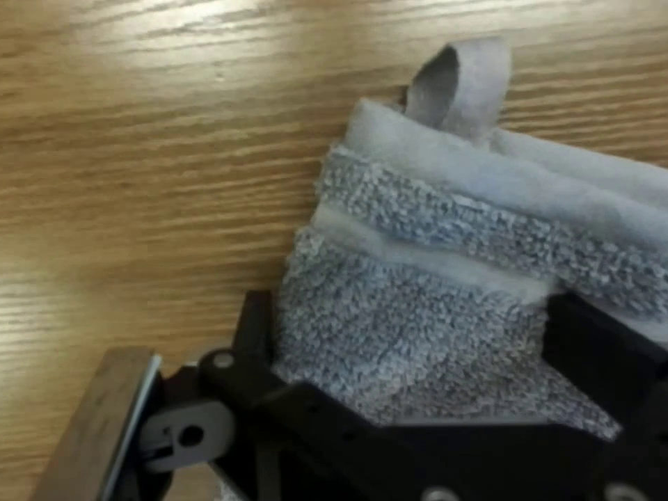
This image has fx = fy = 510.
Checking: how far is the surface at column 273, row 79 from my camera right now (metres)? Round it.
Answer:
Approximately 0.15 m.
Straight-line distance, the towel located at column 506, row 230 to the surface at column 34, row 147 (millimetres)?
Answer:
Approximately 143 mm.
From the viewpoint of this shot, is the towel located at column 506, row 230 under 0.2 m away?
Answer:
Yep.
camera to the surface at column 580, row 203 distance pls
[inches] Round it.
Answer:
Approximately 6 in.
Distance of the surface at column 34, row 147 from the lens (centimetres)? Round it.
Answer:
Approximately 15 cm.
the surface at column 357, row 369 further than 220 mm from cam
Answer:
Nope.
